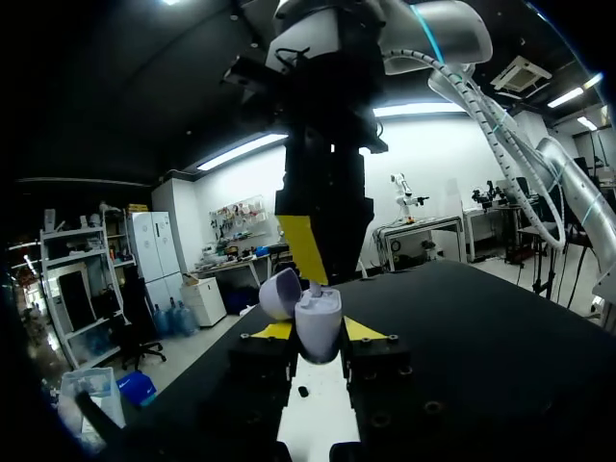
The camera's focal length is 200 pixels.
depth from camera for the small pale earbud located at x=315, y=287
Approximately 10.3 centimeters.
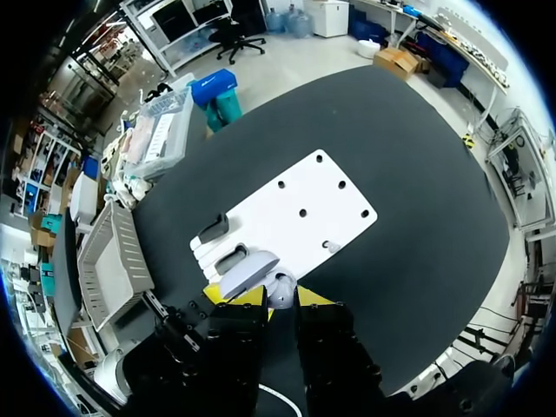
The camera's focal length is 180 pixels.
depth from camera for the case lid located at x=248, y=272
Approximately 10.9 centimeters.
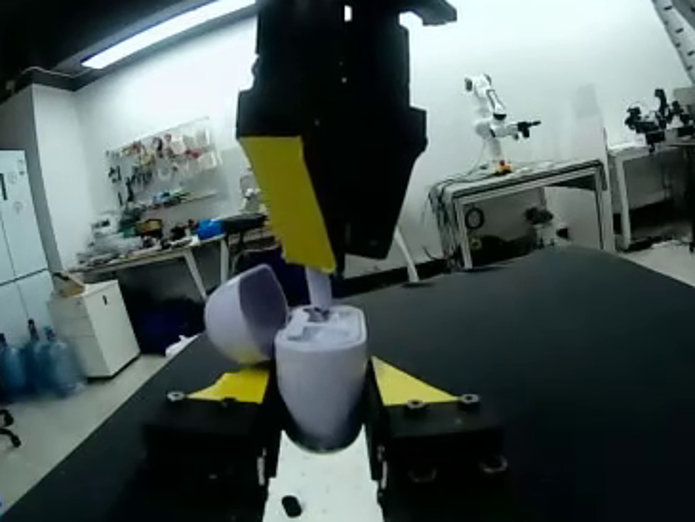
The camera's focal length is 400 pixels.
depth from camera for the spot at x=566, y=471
Approximately 20.6 centimeters.
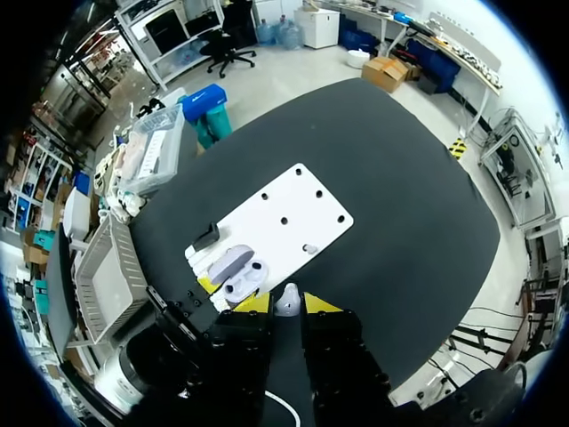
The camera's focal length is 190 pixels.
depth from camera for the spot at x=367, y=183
Approximately 34.8 centimeters.
